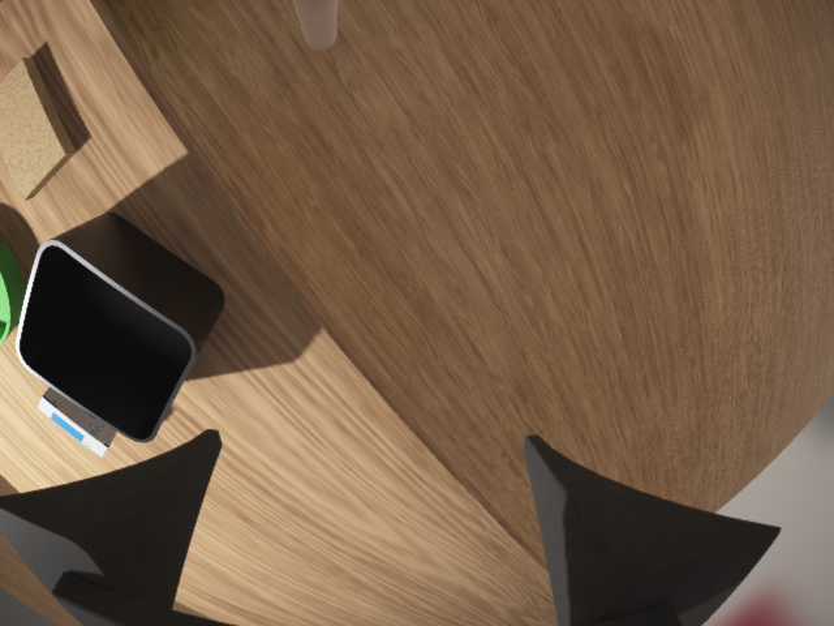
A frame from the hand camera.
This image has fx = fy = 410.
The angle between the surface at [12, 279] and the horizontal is 79°.
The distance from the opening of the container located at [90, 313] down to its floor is 7.8 centimeters.
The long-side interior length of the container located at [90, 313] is 12.8 centimeters.
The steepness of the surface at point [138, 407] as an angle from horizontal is 90°.
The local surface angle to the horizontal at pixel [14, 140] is 0°.
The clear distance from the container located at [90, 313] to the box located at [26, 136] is 5.6 centimeters.
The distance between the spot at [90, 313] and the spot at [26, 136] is 16.3 centimeters.
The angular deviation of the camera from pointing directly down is 27°.
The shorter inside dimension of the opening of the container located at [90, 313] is 11.0 centimeters.
